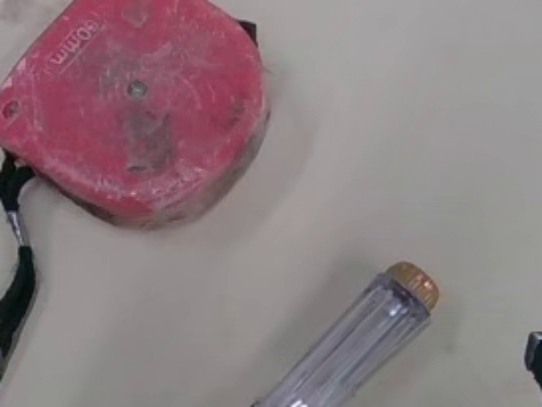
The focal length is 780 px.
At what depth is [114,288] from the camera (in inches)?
7.14

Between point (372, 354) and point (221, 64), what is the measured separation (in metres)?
0.08

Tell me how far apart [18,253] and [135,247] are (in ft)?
0.09

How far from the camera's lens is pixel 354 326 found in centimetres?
17.3

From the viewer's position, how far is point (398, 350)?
17.1cm

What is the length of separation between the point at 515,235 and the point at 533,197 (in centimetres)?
1.1

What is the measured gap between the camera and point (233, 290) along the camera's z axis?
182mm

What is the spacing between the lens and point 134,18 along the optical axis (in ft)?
0.63

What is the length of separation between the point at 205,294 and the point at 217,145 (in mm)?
35

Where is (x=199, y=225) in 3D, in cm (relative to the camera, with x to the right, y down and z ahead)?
(-1.8, 0.5, 18.9)

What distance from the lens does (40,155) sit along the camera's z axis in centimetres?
17.8

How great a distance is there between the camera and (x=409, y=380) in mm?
172

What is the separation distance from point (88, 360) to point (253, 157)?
0.06 meters

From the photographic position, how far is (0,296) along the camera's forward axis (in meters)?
0.18

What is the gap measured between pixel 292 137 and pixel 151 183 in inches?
1.61

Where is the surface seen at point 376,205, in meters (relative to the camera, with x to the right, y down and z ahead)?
(0.025, 0.001, 0.191)

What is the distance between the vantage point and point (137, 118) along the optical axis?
0.18 meters

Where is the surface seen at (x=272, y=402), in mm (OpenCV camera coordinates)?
(0, 43, 168)
